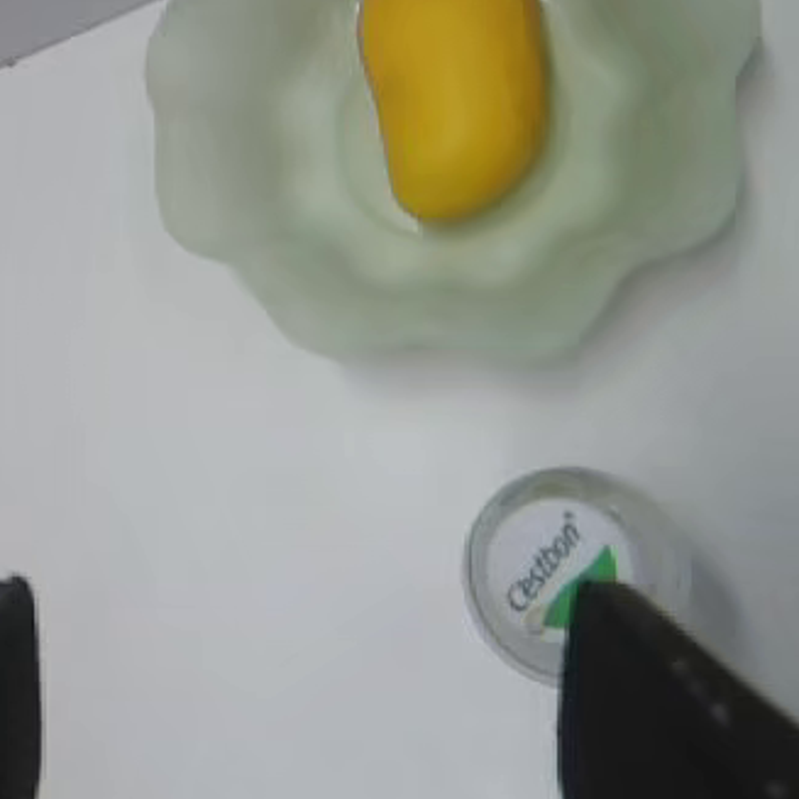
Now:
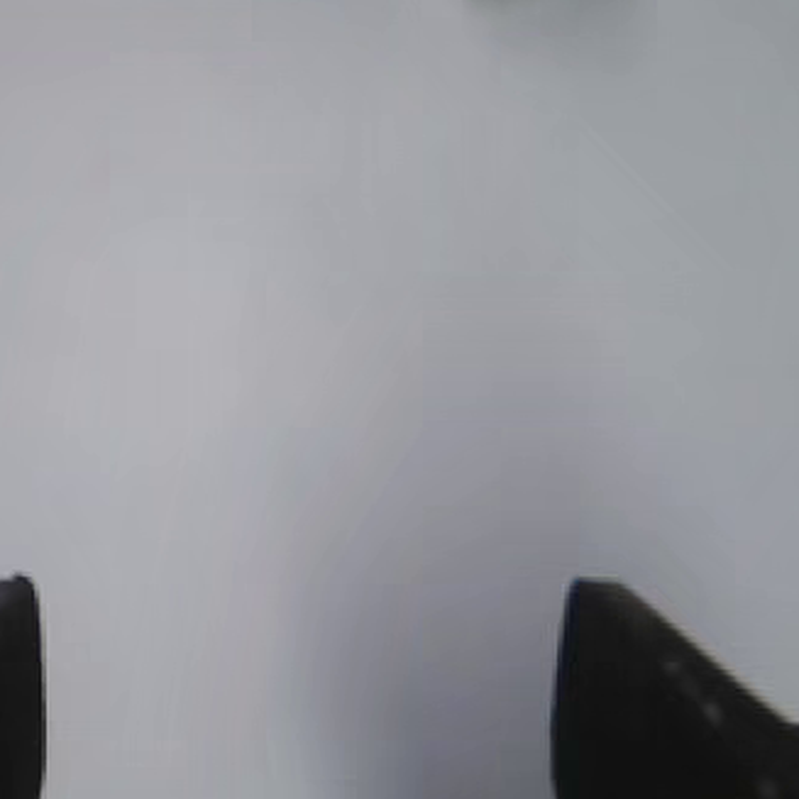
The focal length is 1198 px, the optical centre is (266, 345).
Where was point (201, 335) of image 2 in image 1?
out of view
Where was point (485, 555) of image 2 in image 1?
out of view
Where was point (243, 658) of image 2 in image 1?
out of view
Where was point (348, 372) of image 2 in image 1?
out of view
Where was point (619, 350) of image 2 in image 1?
out of view
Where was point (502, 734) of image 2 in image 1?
out of view
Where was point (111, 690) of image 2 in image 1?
out of view
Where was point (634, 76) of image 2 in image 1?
hidden
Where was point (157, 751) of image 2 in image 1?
out of view
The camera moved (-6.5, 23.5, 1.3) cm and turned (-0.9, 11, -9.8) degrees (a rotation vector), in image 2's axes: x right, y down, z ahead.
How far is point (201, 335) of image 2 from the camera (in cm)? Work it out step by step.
In image 1: out of view, so can't triangulate
Depth ≈ 38.8 cm
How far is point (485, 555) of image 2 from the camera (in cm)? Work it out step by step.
In image 1: out of view, so can't triangulate
Depth ≈ 36.6 cm
